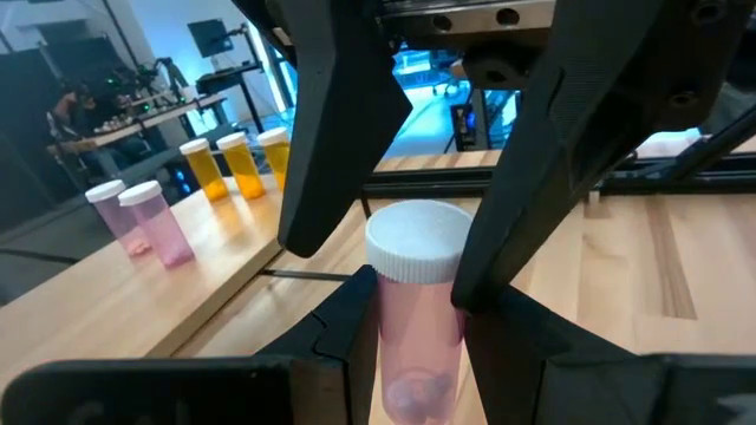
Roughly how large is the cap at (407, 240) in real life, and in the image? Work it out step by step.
Real size ≈ 2.1 cm
Opposite edges: (366, 235), (464, 247)
Apparent size = √((464 − 366)² + (247 − 235)²) = 99 px
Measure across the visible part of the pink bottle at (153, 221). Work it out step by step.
Real size ≈ 6.3 cm
Opposite edges: (136, 186), (175, 266)
Apparent size = √((175 − 136)² + (266 − 186)²) = 89 px
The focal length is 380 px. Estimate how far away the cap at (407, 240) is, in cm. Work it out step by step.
Depth = focal length × real size ÷ apparent size = 380 × 2.1 ÷ 99 = 8.1 cm
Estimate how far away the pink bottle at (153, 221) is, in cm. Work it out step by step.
Depth = focal length × real size ÷ apparent size = 380 × 6.3 ÷ 89 = 26.9 cm
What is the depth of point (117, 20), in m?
3.355
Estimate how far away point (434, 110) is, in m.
3.814
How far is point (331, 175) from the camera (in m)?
0.108
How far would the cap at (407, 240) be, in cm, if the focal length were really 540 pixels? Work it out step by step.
Depth = focal length × real size ÷ apparent size = 540 × 2.1 ÷ 99 = 11.5 cm
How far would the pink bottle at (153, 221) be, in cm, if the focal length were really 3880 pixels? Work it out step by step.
Depth = focal length × real size ÷ apparent size = 3880 × 6.3 ÷ 89 = 274.7 cm
